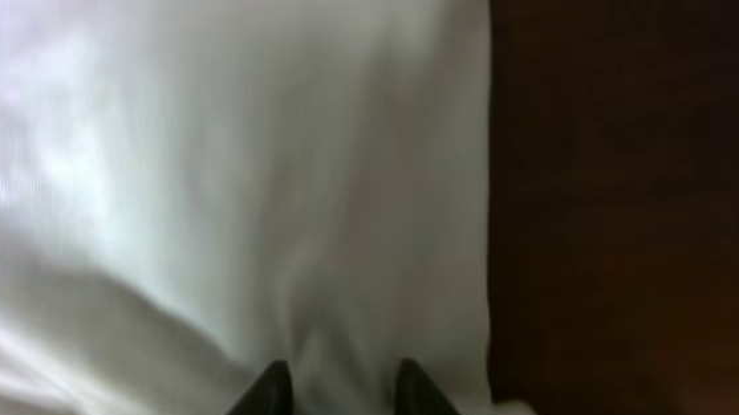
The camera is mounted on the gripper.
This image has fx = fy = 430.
how much further forward from the gripper tips to the hemmed white fabric located at [206, 159]
Give it in millimeters. No need to be exact. Leave out the unit.
18
To point my fingers straight at the hemmed white fabric located at [206, 159], up or down in my image?
up
Does the hemmed white fabric located at [206, 159] appear on the right-hand side relative to the gripper? Reply YES or NO.
NO
